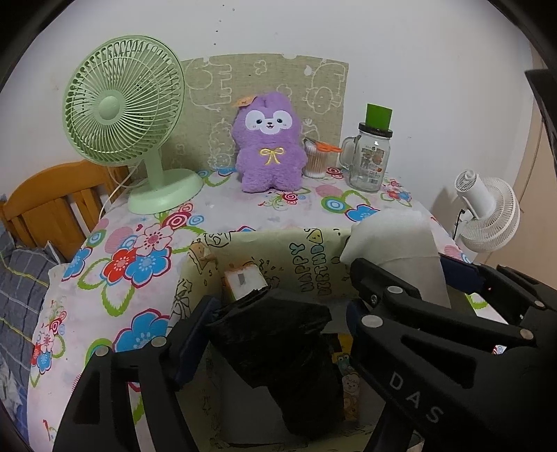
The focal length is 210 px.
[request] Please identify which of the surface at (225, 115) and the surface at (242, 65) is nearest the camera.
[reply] surface at (242, 65)
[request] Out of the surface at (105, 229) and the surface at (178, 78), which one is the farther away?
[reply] surface at (105, 229)
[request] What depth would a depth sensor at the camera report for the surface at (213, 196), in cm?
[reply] 39
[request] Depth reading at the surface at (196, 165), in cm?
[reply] 48
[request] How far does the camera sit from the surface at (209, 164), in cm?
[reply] 49
